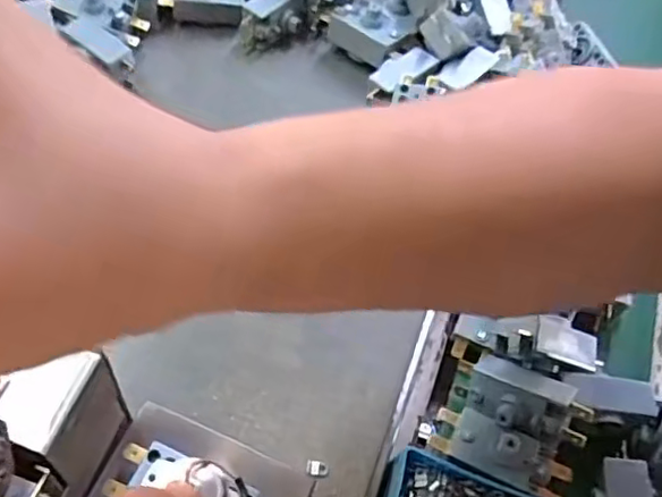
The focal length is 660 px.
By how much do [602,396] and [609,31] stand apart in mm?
488

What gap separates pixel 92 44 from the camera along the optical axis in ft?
1.317

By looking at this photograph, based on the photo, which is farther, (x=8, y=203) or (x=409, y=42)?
(x=409, y=42)

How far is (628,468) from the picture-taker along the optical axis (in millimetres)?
321

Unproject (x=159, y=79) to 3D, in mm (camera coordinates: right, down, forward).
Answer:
(-112, -109, 424)

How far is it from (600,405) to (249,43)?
0.309 meters

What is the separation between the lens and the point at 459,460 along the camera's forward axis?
31.8 cm

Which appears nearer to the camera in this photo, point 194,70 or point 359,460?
point 359,460

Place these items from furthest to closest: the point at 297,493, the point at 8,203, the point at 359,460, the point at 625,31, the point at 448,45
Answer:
the point at 625,31 > the point at 448,45 > the point at 359,460 > the point at 297,493 > the point at 8,203

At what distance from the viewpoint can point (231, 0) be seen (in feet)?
1.467

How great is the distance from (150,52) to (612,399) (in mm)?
346

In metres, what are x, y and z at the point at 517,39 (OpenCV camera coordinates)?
(0.117, -0.132, 0.433)

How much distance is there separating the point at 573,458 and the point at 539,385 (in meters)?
0.040

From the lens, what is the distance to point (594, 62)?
1.617 ft

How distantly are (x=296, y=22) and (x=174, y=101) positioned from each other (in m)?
0.100

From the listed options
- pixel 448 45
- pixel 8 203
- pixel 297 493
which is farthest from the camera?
pixel 448 45

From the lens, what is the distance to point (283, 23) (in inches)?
17.59

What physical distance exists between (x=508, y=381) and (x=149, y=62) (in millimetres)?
296

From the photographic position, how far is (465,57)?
426 millimetres

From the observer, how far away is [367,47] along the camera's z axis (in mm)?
433

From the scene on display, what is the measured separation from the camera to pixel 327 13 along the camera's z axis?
1.473 ft

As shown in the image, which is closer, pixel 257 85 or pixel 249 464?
pixel 249 464

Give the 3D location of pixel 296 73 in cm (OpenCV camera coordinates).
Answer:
(-2.4, -11.6, 44.3)
